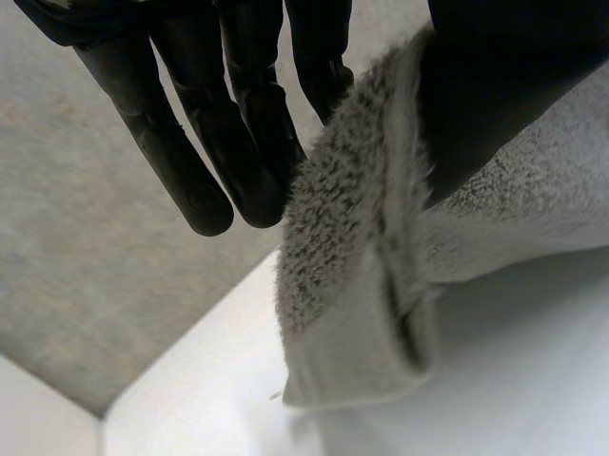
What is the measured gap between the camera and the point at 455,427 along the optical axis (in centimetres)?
29.3

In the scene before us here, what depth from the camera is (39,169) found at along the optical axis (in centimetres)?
52.6

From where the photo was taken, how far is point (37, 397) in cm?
54.5

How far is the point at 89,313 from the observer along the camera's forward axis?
0.596 m

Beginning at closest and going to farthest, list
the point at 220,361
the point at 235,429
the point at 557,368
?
the point at 557,368, the point at 235,429, the point at 220,361

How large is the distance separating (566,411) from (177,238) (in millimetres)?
568

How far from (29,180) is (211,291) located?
0.330m

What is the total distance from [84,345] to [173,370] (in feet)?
0.497

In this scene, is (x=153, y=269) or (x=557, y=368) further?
(x=153, y=269)

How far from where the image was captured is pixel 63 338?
583 millimetres

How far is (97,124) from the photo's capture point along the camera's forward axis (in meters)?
0.549

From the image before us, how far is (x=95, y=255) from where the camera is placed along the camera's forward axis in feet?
1.914

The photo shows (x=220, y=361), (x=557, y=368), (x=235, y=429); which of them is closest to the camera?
(x=557, y=368)

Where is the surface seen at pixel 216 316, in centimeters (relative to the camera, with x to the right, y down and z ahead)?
(-15.6, 15.1, 65.7)

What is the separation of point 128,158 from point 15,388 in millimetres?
368

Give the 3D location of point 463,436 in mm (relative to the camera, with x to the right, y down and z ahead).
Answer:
(122, 158, 285)

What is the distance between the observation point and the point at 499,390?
0.294 metres

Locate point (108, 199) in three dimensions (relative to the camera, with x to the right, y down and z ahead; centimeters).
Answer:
(-30.6, -4.9, 57.8)

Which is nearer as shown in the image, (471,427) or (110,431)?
(471,427)

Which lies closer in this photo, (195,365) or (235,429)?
(235,429)

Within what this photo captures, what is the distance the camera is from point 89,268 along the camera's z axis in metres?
0.584

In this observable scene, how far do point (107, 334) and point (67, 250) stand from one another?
15.5 centimetres
